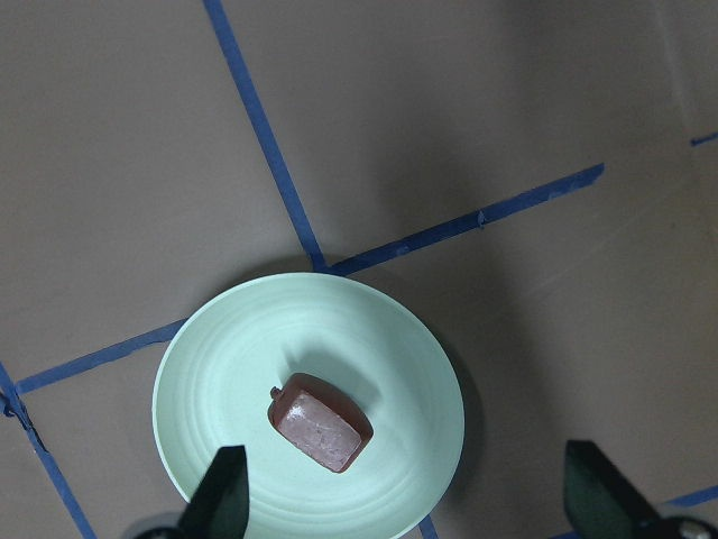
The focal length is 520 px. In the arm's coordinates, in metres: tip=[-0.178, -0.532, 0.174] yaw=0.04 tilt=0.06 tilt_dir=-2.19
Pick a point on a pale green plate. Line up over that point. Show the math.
Pale green plate: pixel (330, 328)
Where the gripper would land: (394, 321)
Gap right in the picture: about -0.041 m
Gap up in the picture: about -0.007 m
Picture right, in the arm's axes = (cos(yaw), sin(yaw)) = (cos(0.04), sin(0.04)) = (0.999, 0.040)
Picture up, in the arm's axes = (-sin(yaw), cos(yaw)) = (-0.040, 0.999)
Move = gap right * picture right + gap up * picture up = -0.041 * (0.999, 0.040) + (-0.007) * (-0.040, 0.999) = (-0.041, -0.009) m
Goal = tip + move = (-0.178, -0.532) + (-0.041, -0.009) = (-0.219, -0.541) m
Distance to move = sqrt((-0.041)^2 + (-0.009)^2) = 0.042 m
Already lined up (within 0.02 m)? 0.042 >= 0.02, so no
